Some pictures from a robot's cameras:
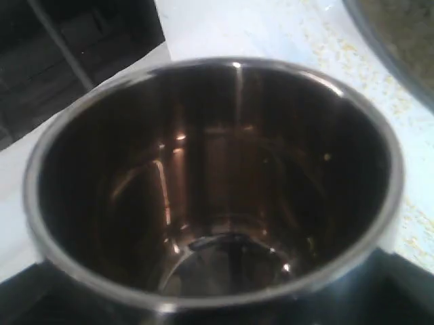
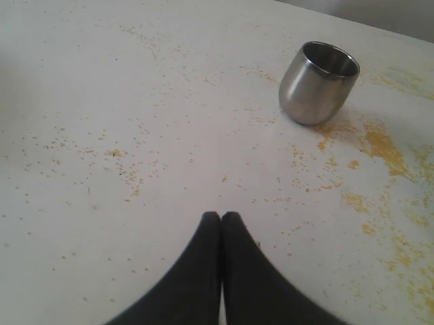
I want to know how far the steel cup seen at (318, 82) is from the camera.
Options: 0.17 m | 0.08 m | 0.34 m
0.34 m
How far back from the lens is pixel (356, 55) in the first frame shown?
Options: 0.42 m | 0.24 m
0.24 m
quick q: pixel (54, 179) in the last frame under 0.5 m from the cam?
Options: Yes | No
Yes
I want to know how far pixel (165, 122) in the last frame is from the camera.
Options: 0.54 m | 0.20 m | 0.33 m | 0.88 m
0.33 m
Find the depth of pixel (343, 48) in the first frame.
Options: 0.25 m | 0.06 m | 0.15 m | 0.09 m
0.25 m
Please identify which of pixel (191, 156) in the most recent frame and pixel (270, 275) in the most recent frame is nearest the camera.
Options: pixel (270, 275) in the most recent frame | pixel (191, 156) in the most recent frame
pixel (270, 275) in the most recent frame
